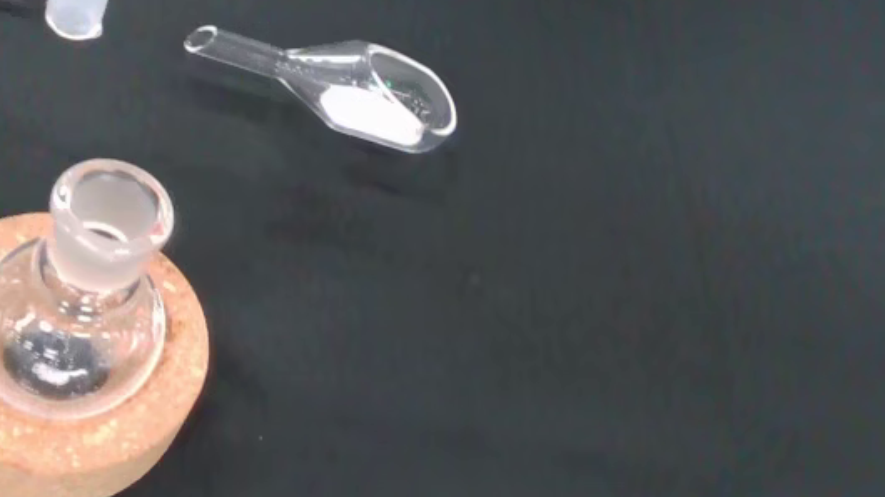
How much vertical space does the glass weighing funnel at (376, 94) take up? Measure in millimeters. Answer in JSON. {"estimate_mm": 23}
